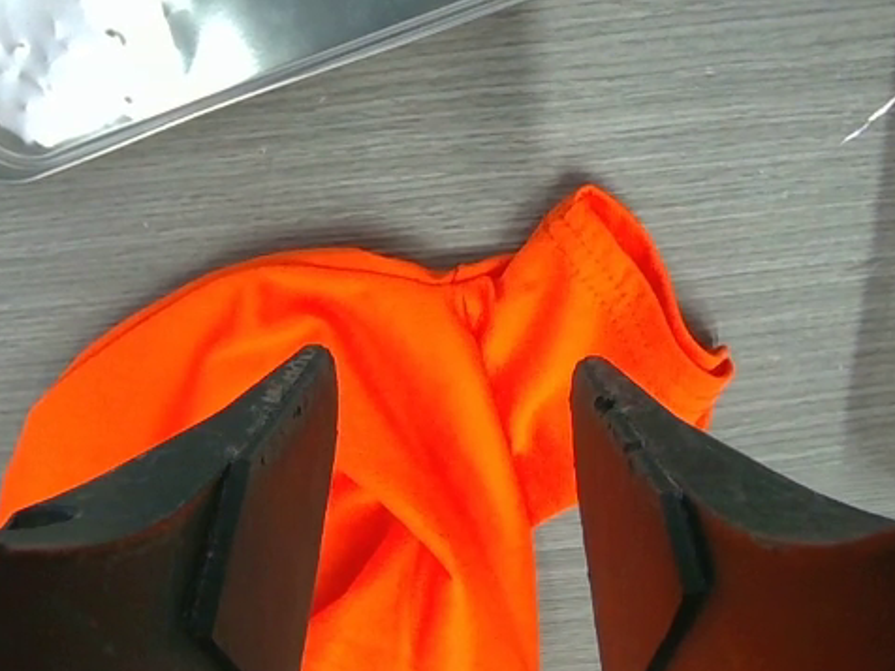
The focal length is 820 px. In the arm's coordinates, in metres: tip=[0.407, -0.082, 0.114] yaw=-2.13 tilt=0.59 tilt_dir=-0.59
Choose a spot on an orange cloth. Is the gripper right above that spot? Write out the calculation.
Orange cloth: at (461, 343)
Where the gripper would land: (448, 238)
Gap right in the picture ≈ 0.003 m
Gap up in the picture ≈ -0.026 m
Picture right, in the arm's axes = (cos(yaw), sin(yaw)) = (cos(-2.13), sin(-2.13)) = (-0.531, -0.848)
Picture up, in the arm's axes = (-sin(yaw), cos(yaw)) = (0.848, -0.531)
Move = gap right × picture right + gap up × picture up = 0.003 × (-0.531, -0.848) + (-0.026) × (0.848, -0.531) = (-0.024, 0.011) m
Target = tip + move = (0.407, -0.082) + (-0.024, 0.011) = (0.383, -0.071) m
Distance to move = √((-0.024)² + 0.011²) = 0.026 m
Lined up (within 0.02 m)? 0.026 ≥ 0.02, so no
